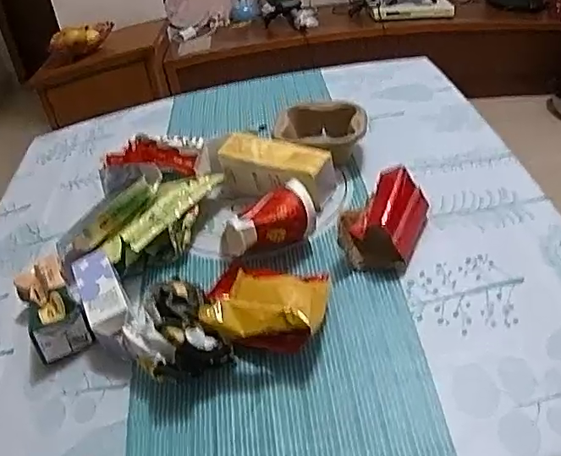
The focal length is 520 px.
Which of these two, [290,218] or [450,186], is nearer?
[290,218]

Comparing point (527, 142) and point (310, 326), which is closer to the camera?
point (310, 326)

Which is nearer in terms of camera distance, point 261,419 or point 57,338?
point 261,419

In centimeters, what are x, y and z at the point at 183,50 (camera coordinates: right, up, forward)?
(-37.8, 69.2, 189.9)

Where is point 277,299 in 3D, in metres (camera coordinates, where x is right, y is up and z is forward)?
(-0.003, -0.051, 0.369)

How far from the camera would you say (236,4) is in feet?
6.726

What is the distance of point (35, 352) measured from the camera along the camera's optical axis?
42.5 cm

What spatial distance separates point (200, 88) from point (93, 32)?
0.468 metres

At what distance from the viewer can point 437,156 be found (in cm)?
56.0

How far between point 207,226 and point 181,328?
7.03 inches

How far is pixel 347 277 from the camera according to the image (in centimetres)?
43.6

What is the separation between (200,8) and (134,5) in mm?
293

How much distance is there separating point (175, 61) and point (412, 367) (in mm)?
1718

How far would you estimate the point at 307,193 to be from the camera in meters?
0.452

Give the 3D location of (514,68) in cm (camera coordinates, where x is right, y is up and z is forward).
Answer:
(94.1, 69.7, 193.5)

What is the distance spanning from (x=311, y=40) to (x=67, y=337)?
1.637m

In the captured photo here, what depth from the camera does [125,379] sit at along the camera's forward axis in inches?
15.22

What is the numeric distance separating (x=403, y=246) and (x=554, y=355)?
0.504ft

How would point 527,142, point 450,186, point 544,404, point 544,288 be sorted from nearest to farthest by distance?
point 544,404 < point 544,288 < point 450,186 < point 527,142

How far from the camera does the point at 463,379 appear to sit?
13.38 inches

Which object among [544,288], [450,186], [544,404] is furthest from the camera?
[450,186]

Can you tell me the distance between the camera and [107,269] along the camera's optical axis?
43.5cm

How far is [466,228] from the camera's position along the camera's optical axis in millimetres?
462
